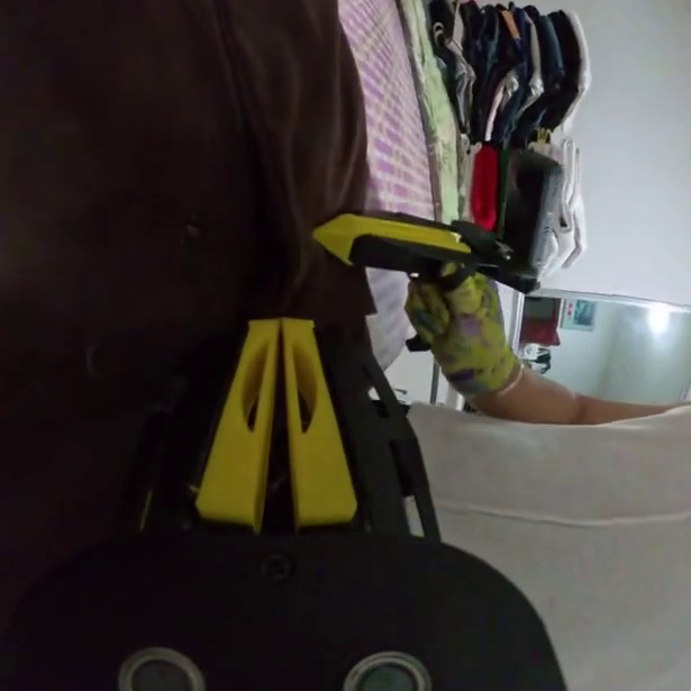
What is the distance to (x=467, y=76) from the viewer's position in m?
0.683

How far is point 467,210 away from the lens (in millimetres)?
798

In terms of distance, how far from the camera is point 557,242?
0.745 meters

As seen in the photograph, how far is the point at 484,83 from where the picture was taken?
711 mm

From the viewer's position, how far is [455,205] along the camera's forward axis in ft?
2.559

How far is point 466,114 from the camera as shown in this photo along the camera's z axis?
2.861 ft

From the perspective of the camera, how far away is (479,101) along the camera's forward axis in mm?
797

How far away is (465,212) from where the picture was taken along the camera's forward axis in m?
0.799

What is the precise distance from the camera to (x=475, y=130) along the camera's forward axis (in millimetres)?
961
